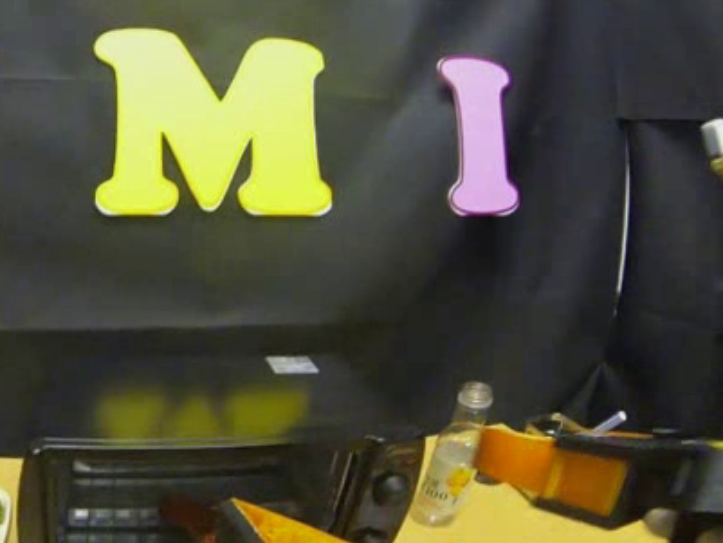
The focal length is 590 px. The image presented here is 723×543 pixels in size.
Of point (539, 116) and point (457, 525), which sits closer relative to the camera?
point (457, 525)

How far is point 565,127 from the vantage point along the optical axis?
3.401ft

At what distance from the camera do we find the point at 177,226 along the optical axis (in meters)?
0.72

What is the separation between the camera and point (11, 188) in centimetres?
60.9

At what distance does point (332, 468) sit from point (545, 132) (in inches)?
31.53

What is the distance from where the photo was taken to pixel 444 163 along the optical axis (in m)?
0.91

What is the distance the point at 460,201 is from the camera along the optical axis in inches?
36.36

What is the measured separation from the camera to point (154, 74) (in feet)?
2.27

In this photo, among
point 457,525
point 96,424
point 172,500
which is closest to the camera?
point 96,424

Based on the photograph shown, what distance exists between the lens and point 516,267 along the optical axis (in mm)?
1012

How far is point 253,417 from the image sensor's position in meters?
0.45

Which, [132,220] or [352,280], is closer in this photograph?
[132,220]

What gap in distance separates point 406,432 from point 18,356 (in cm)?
49.4

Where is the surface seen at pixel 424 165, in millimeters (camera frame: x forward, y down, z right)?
(889, -180, 107)

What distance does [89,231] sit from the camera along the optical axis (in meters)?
0.67

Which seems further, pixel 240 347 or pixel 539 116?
pixel 539 116

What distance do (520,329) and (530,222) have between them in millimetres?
207

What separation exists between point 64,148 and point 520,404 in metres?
0.94

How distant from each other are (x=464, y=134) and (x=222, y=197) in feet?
1.38

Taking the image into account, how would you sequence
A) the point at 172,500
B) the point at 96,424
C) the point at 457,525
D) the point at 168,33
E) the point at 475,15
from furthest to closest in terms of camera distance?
the point at 475,15 > the point at 168,33 > the point at 457,525 > the point at 172,500 > the point at 96,424

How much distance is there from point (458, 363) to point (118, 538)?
669 millimetres

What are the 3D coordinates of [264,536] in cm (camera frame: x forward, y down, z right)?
(12.7, 7.2, -1.7)

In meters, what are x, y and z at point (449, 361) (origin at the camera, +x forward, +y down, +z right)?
(0.967, 0.165, 0.158)
